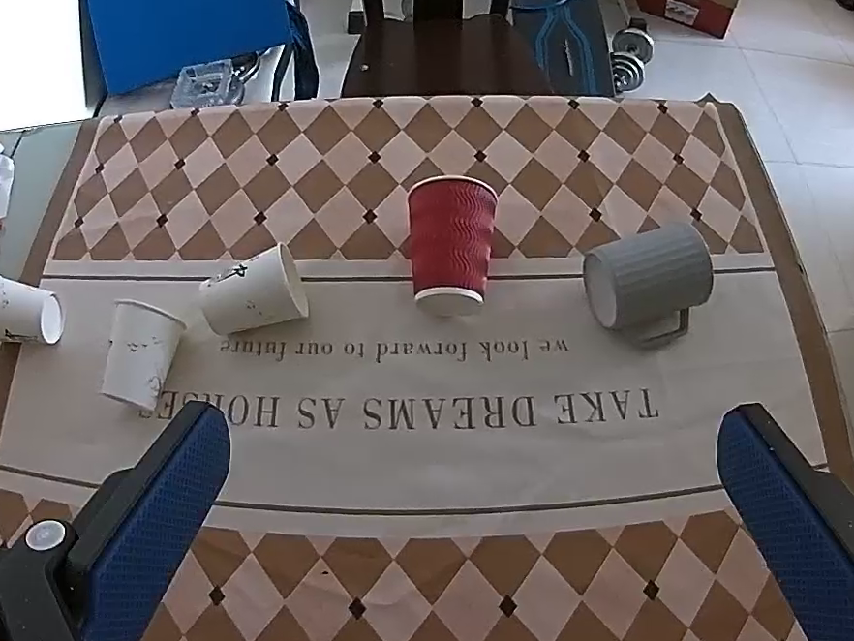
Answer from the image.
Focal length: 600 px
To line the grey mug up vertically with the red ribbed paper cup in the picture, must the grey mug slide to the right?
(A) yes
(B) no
B
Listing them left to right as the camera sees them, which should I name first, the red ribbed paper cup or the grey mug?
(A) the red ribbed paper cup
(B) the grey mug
A
